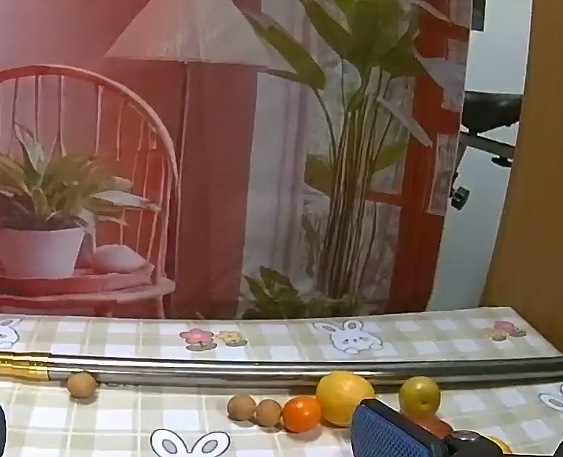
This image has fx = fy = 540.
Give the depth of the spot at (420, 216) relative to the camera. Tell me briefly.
Close to 1.048 meters.
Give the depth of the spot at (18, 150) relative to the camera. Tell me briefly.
Close to 0.786 meters.
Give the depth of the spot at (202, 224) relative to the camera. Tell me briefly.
Close to 0.925 meters.
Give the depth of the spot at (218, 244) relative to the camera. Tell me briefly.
Close to 0.948 meters.
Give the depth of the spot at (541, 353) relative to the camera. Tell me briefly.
Close to 0.769 meters.
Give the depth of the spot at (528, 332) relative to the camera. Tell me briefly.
Close to 0.833 meters.
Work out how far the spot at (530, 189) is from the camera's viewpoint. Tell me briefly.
Depth: 0.865 meters.
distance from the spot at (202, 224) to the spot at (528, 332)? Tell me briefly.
Straight line: 0.591 meters.
